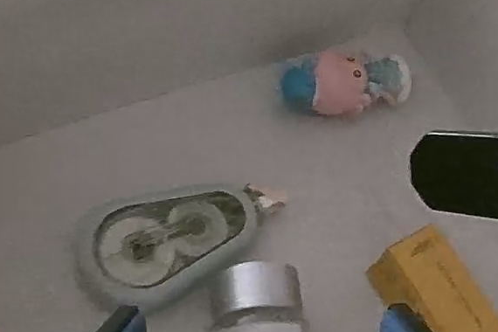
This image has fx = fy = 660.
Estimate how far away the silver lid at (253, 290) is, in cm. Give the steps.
Real size ≈ 3.4 cm
Edge pixels: (209, 294), (299, 287)
Apparent size = √((299 − 209)² + (294 − 287)²) = 90 px
Depth = focal length × real size / apparent size = 660 × 3.4 / 90 = 24.9 cm
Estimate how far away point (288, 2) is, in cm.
30.3
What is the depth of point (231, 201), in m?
0.283
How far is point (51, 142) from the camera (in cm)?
28.9
